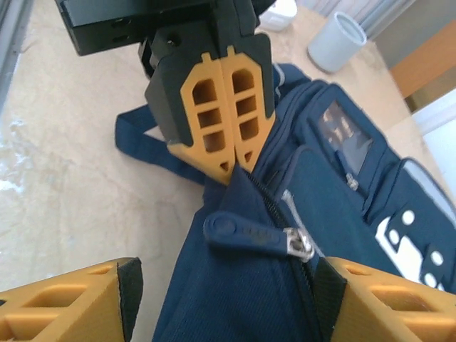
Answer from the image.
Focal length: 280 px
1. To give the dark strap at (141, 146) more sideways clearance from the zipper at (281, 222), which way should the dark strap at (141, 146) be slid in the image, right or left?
Left
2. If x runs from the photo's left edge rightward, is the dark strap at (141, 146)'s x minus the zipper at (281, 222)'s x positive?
No
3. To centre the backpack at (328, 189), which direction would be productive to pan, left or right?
Right
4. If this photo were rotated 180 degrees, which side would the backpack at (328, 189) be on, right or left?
Left
